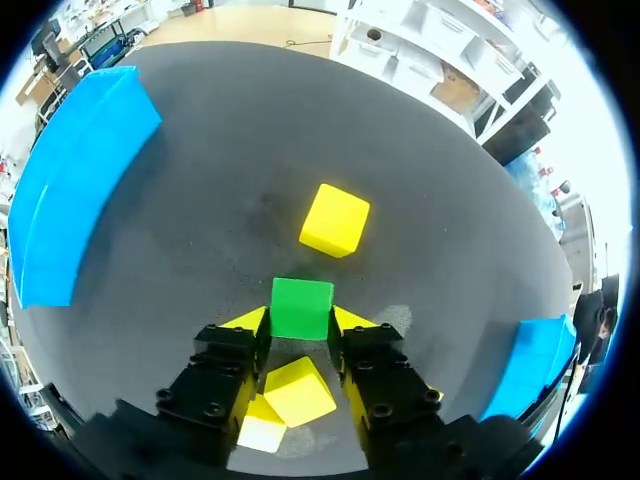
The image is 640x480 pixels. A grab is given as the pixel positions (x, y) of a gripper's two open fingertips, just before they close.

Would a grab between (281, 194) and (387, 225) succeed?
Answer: Yes

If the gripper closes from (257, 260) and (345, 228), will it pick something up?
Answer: No

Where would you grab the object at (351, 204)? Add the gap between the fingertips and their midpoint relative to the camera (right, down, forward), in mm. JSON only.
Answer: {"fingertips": [[291, 212], [368, 244]], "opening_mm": 52, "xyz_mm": [14, -3, 129]}

